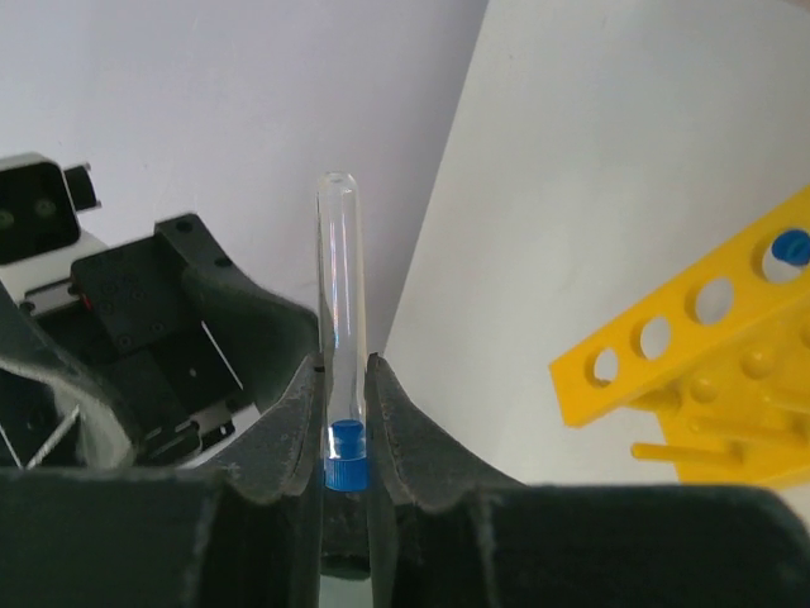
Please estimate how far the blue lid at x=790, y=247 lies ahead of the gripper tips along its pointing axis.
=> 61 millimeters
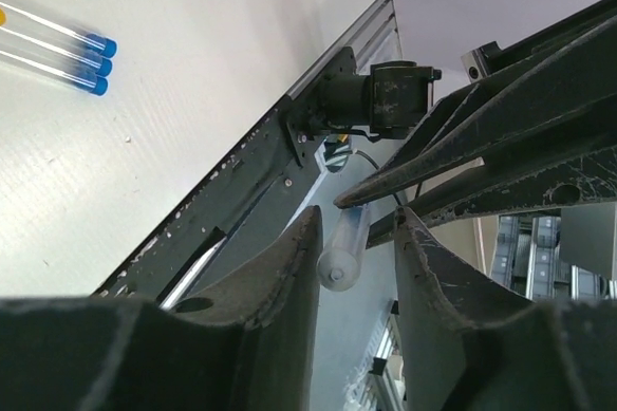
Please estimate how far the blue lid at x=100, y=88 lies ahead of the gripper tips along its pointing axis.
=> 145 millimeters
